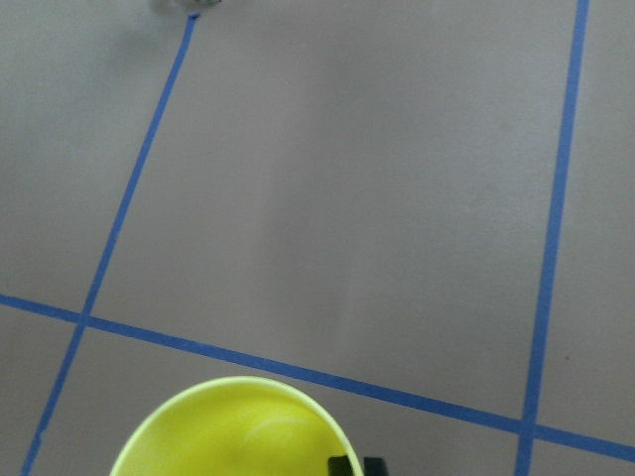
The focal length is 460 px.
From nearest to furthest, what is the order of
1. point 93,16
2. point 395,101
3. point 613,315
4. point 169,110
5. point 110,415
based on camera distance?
point 613,315
point 110,415
point 395,101
point 169,110
point 93,16

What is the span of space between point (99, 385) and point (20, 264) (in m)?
0.152

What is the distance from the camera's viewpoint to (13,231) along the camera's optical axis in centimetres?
46.0

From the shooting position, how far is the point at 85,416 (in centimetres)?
39.3

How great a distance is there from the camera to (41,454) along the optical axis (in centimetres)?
38.8

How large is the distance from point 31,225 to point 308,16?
358mm

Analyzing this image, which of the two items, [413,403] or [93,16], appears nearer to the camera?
[413,403]

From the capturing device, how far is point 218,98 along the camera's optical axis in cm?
47.3

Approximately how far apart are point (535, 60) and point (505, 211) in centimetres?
15.6

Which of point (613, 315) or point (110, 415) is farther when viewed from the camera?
point (110, 415)

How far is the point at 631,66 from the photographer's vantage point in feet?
1.363

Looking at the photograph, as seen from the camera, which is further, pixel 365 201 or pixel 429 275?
pixel 365 201

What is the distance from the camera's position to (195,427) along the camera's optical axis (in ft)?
0.580

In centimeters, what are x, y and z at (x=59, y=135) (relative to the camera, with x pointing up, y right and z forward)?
(10.8, -27.6, 48.8)

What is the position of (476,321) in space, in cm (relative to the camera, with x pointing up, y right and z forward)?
(-6.9, 12.9, 37.0)

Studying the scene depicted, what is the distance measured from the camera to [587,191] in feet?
1.272

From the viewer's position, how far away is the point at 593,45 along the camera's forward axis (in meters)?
0.428

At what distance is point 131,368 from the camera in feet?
1.311

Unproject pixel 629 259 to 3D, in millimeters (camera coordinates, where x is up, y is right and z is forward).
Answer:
(-19, 251, 367)

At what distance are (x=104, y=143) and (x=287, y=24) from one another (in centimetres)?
23.0

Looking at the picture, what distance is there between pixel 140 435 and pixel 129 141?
379 mm

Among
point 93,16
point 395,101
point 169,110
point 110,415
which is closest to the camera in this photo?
point 110,415

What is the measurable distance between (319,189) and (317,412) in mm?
293
